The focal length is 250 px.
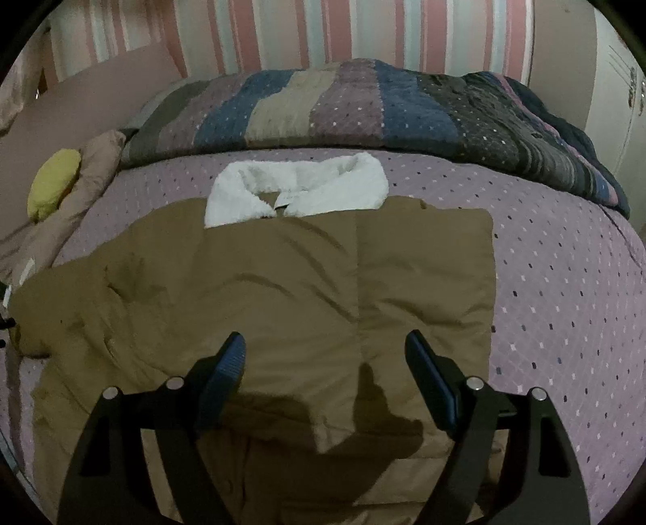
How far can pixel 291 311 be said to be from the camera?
190 mm

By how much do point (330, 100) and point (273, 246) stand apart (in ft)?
1.563

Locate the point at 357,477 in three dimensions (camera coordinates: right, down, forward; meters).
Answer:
(0.022, 0.144, 0.124)

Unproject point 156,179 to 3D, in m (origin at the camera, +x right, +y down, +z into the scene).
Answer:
(-0.429, -0.223, 0.504)

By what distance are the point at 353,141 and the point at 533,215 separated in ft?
1.295

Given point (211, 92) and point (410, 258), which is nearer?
point (410, 258)

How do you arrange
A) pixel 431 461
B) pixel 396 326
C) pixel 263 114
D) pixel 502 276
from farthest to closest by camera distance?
1. pixel 263 114
2. pixel 502 276
3. pixel 396 326
4. pixel 431 461

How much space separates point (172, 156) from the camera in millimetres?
559

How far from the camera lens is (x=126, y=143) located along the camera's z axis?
56.4 centimetres

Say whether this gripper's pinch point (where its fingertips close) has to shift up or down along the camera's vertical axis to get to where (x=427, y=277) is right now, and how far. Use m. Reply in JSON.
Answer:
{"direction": "up", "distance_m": 0.027}

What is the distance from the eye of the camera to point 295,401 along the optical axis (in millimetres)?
146

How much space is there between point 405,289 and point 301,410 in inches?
4.94

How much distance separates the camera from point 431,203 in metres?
0.365

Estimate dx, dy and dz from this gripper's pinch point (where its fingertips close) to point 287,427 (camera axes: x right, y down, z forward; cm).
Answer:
(-2.6, 7.0, 1.1)

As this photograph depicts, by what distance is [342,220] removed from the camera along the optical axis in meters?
0.236

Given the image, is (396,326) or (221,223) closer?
(396,326)

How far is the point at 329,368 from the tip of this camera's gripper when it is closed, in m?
0.052

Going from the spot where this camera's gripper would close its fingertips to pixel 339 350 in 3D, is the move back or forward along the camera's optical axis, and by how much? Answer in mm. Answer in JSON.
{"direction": "forward", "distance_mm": 49}

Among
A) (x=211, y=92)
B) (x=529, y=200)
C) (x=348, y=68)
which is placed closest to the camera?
(x=529, y=200)

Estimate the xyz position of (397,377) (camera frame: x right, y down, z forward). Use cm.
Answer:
(5.3, 8.1, 16.4)

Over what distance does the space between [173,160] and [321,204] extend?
0.549 metres

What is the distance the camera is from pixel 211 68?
106.2cm

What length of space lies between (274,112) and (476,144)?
454 mm

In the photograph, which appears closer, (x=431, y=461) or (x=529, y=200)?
(x=431, y=461)

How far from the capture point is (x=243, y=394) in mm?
146

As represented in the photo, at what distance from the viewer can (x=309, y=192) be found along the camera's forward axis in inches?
11.45

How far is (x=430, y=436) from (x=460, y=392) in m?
0.098
